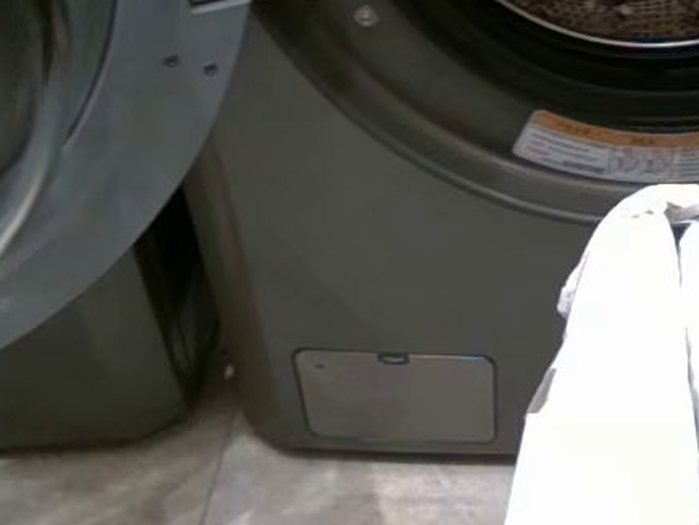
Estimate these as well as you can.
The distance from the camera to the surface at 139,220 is 65.7 cm.
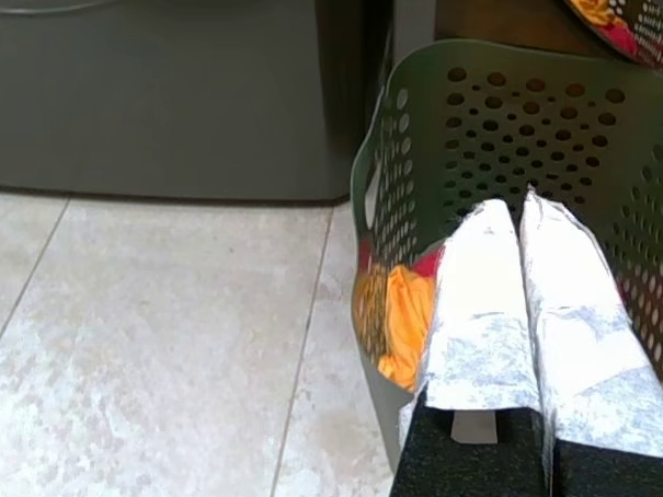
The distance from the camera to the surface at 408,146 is 72.8 cm.
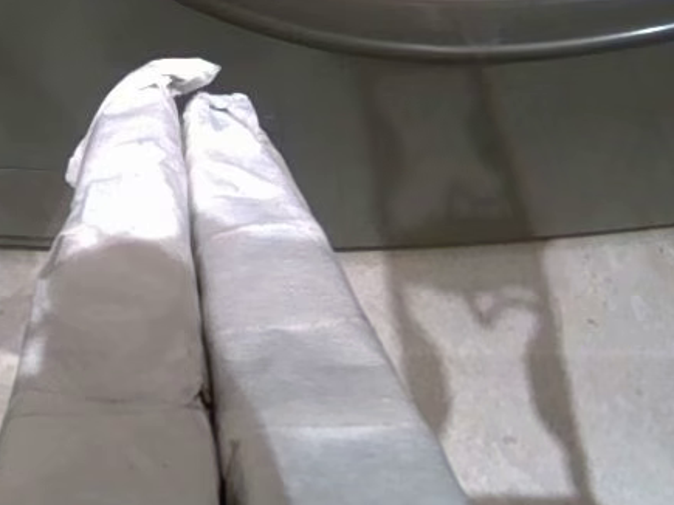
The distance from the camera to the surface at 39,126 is 56.3 cm.
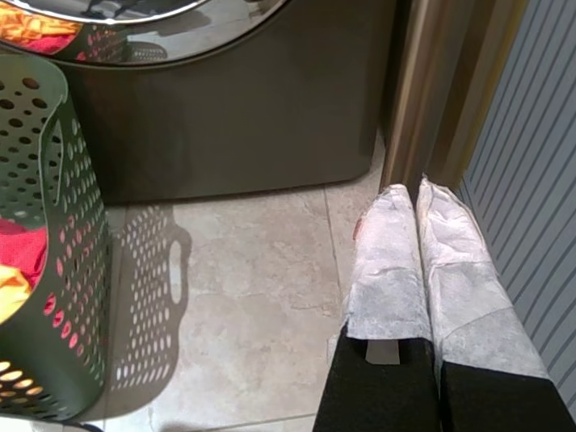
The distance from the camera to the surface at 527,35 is 27.7 cm.
